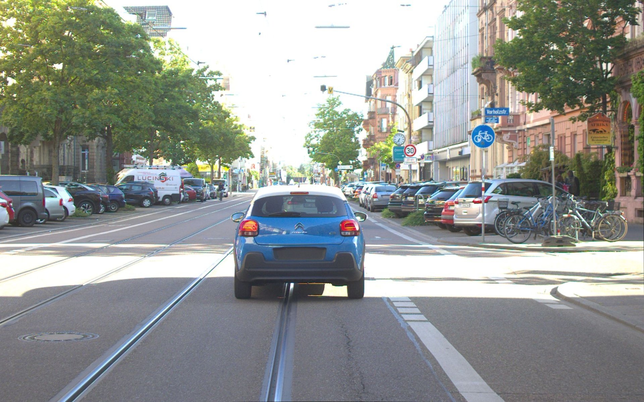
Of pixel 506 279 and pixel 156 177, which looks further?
pixel 156 177

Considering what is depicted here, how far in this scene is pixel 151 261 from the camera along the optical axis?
71.8 feet

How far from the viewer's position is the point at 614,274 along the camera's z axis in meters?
19.9

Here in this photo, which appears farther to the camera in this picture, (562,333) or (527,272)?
(527,272)

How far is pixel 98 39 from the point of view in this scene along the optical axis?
47.7 m

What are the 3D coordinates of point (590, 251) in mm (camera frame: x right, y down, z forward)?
(6053, 1218, 25750)

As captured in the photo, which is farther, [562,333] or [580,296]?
[580,296]

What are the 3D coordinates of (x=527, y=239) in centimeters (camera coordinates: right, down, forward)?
(504, 103, 2789)

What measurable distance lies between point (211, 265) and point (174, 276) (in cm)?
245

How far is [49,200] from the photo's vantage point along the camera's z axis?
1607 inches

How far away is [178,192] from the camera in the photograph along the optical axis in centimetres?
7714

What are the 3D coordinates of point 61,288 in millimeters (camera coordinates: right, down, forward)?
(-3675, 1301, 16325)

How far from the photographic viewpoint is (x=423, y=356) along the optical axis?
10077mm

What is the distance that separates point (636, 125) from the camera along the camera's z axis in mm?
38259

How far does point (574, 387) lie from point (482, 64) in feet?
230

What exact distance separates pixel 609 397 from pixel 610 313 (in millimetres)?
5342

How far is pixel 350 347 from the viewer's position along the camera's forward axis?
10.6 m

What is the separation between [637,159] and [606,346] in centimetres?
2860

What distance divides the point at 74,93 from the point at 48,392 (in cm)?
3893

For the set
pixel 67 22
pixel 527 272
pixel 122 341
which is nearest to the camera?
pixel 122 341

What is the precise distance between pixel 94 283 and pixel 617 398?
10.7 meters

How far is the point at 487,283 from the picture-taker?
1769 cm

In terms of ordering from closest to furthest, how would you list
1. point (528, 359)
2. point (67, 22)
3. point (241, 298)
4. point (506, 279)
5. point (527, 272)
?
1. point (528, 359)
2. point (241, 298)
3. point (506, 279)
4. point (527, 272)
5. point (67, 22)
